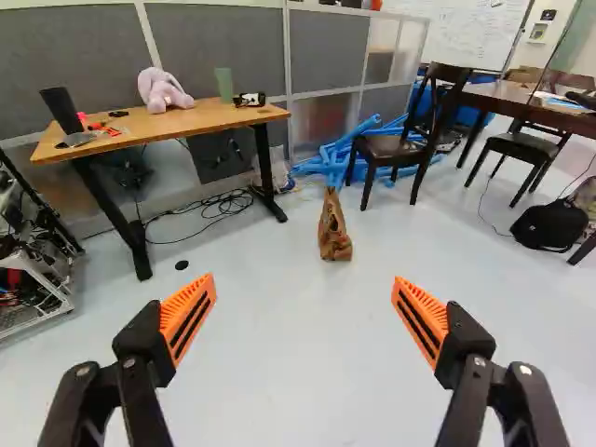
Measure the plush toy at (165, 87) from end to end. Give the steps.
Physical size ≈ 22.2 cm
Edge pixels: (139, 93), (181, 85)
Size in the image = √((181 - 139)² + (93 - 85)²) = 43 px
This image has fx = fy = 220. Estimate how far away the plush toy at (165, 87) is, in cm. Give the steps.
Depth = focal length · physical size / size in the image = 220 · 22.2 / 43 = 113.6 cm
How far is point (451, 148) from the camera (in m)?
2.58
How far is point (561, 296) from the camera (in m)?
1.14
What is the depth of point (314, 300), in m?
1.13
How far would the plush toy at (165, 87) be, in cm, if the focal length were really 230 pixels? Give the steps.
Depth = focal length · physical size / size in the image = 230 · 22.2 / 43 = 118.7 cm
